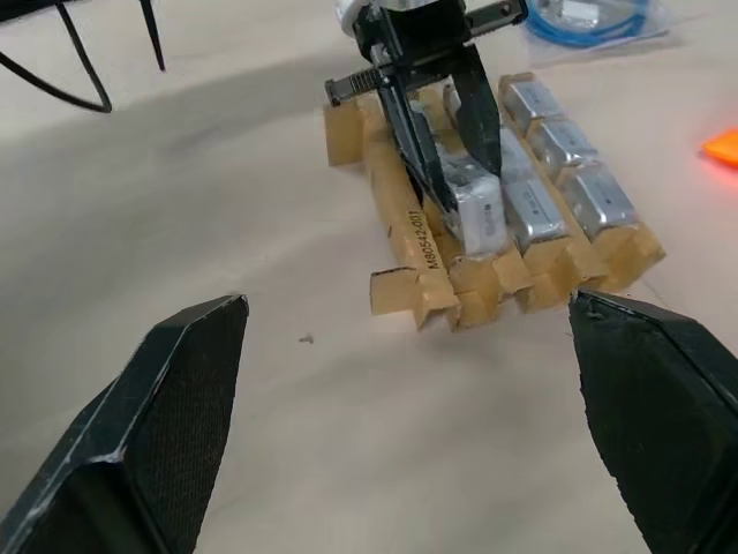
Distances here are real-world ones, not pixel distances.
Between the point at (x=701, y=367) and the point at (x=228, y=339), the distance is 0.078 m.
The point at (x=459, y=180) sits 0.250 m from the camera.
The point at (x=647, y=234) appears at a camera distance of 0.260 m.
How much farther the point at (x=647, y=233) is than the point at (x=701, y=367) from the camera: 0.198 m.
